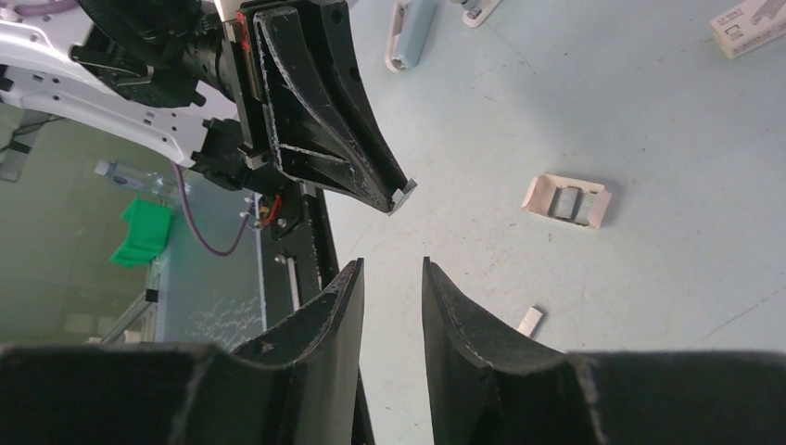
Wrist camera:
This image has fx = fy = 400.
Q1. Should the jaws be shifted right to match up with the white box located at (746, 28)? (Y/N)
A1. Y

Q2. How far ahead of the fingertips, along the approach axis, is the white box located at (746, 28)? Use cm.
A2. 19.2 cm

